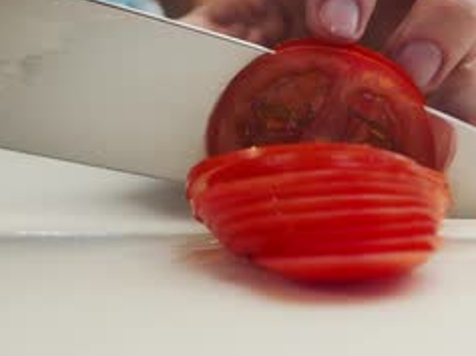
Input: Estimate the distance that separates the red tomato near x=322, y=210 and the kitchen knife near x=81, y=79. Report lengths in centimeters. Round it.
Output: Roughly 12 centimeters.
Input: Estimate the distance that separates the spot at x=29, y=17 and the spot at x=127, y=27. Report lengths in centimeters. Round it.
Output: Roughly 3 centimeters.
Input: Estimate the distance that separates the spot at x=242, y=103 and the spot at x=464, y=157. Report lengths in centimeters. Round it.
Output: Roughly 6 centimeters.
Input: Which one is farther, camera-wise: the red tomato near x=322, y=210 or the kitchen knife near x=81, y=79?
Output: The kitchen knife.
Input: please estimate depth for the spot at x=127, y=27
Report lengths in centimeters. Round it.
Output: Roughly 55 centimeters.
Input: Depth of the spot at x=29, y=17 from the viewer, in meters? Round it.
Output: Roughly 0.56 meters.
